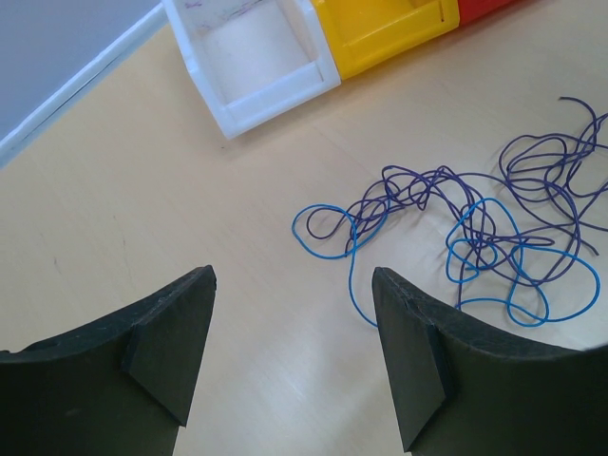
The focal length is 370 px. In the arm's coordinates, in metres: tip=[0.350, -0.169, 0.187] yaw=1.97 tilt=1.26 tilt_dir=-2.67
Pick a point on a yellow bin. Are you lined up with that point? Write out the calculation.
Yellow bin: pixel (368, 32)
Spot straight below the gripper: (345, 324)
Offset right in the picture ≈ 0.039 m
Offset up in the picture ≈ 0.246 m
Picture right, in the arm's axes = (cos(yaw), sin(yaw)) = (cos(1.97), sin(1.97)) = (-0.389, 0.921)
Picture up, in the arm's axes = (-sin(yaw), cos(yaw)) = (-0.921, -0.389)
Move = offset right * picture right + offset up * picture up = 0.039 * (-0.389, 0.921) + 0.246 * (-0.921, -0.389) = (-0.242, -0.060) m
New position = tip + move = (0.350, -0.169) + (-0.242, -0.060) = (0.108, -0.229) m
Distance to move = sqrt((-0.242)^2 + (-0.060)^2) = 0.249 m
Lined up (within 0.02 m)? 0.249 >= 0.02, so no
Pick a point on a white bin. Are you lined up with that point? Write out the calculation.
White bin: pixel (258, 59)
Spot straight below the gripper: (345, 324)
Offset right in the picture ≈ -0.081 m
Offset up in the picture ≈ 0.283 m
Picture right, in the arm's axes = (cos(yaw), sin(yaw)) = (cos(1.97), sin(1.97)) = (-0.389, 0.921)
Picture up, in the arm's axes = (-sin(yaw), cos(yaw)) = (-0.921, -0.389)
Move = offset right * picture right + offset up * picture up = -0.081 * (-0.389, 0.921) + 0.283 * (-0.921, -0.389) = (-0.229, -0.185) m
New position = tip + move = (0.350, -0.169) + (-0.229, -0.185) = (0.121, -0.354) m
Distance to move = sqrt((-0.229)^2 + (-0.185)^2) = 0.294 m
Lined up (within 0.02 m)? 0.294 >= 0.02, so no
